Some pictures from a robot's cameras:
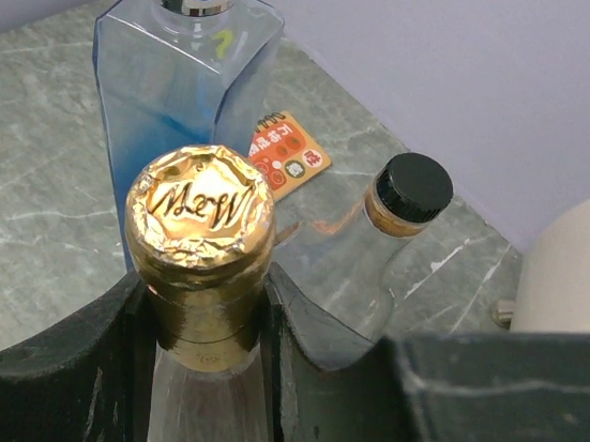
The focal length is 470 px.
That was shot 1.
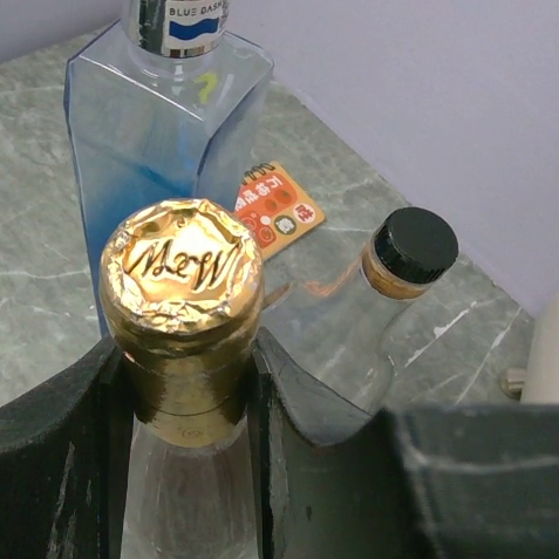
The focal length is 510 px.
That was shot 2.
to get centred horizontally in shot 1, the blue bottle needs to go right.
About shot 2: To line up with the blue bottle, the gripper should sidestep left.
